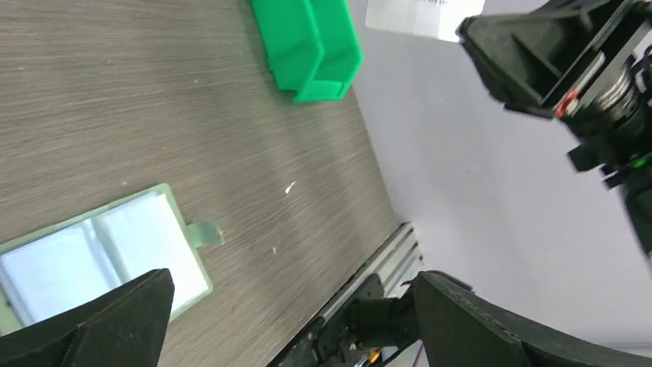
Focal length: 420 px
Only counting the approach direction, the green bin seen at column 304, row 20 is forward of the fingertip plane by 41.2 centimeters.
